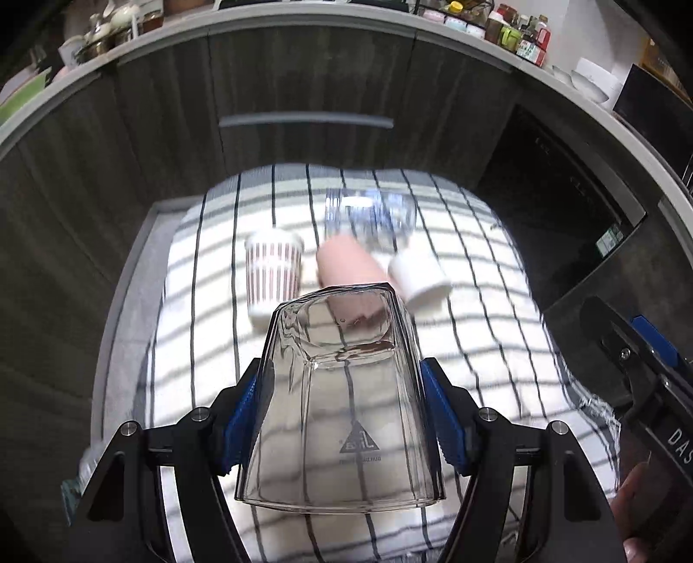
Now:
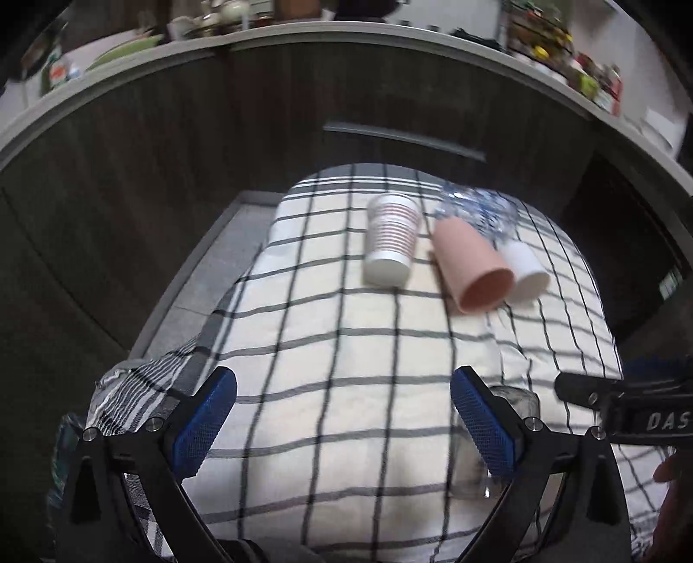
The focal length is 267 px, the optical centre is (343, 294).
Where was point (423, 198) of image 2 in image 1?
[313, 203]
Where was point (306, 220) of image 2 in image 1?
[195, 264]
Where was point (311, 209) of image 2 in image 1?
[198, 249]
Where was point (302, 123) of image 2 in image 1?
[198, 124]
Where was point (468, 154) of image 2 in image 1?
[375, 123]
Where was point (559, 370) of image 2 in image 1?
[473, 373]
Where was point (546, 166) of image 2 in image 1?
[463, 123]
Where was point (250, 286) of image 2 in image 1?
[158, 351]
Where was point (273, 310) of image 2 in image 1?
[182, 372]
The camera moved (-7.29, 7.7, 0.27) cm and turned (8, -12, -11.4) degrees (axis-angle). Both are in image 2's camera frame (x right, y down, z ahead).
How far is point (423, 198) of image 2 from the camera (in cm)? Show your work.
Same point in image 1: (313, 203)
Lens distortion: too large to triangulate
Depth by eye ≈ 42.4 cm
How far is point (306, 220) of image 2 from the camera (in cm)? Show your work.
Same point in image 1: (195, 264)
Lens distortion: too large to triangulate
Depth by eye ≈ 36.6 cm
